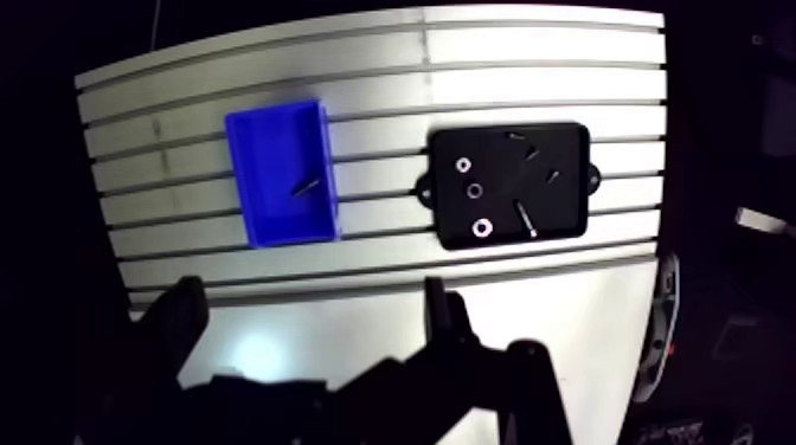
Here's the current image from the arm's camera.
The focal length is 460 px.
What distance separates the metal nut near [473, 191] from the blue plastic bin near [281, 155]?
I'd say 238 millimeters.
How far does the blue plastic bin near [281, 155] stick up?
It's 74 millimeters tall.
